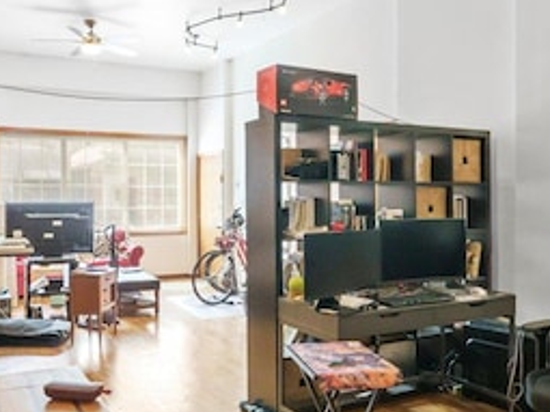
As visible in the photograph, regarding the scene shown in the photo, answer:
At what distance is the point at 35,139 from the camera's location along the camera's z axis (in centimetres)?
829

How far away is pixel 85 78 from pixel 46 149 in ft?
3.83

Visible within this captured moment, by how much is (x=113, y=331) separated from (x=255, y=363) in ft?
8.19

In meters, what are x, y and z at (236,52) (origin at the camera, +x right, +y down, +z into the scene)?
(-0.55, -2.14, 8.12)

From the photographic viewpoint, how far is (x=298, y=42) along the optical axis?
22.5ft

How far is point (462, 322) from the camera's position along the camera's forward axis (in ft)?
12.1

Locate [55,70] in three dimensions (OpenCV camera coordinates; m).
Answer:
(-3.11, -1.92, 8.18)

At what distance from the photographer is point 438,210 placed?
13.8 feet

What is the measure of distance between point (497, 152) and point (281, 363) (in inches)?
86.0

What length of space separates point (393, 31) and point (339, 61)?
0.90 meters

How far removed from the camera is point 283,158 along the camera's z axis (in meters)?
3.61

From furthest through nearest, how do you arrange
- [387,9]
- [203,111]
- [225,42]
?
1. [203,111]
2. [225,42]
3. [387,9]

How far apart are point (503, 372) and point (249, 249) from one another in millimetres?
1779

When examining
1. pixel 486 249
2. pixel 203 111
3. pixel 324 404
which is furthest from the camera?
pixel 203 111

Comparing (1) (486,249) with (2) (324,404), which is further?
(1) (486,249)

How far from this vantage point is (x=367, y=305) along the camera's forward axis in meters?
3.24

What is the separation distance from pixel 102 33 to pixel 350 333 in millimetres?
5394

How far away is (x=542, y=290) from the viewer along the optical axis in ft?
13.0

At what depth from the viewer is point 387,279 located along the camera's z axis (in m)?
3.58

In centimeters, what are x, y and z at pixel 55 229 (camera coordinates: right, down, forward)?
(-233, 25, 615)

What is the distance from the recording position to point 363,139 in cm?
390

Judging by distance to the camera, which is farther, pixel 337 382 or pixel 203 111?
pixel 203 111

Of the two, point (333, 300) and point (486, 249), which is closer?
point (333, 300)
